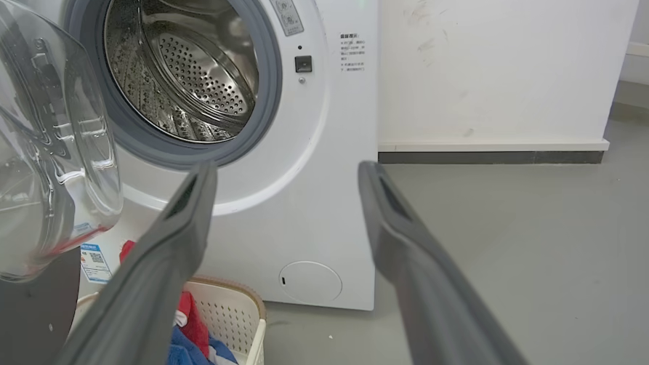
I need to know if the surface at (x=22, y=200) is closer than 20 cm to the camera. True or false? False
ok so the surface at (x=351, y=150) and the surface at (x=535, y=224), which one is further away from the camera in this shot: The surface at (x=535, y=224)
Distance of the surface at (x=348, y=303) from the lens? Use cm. ~69 cm
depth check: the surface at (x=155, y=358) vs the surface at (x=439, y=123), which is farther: The surface at (x=439, y=123)
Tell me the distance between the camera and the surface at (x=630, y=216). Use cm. ~93 cm
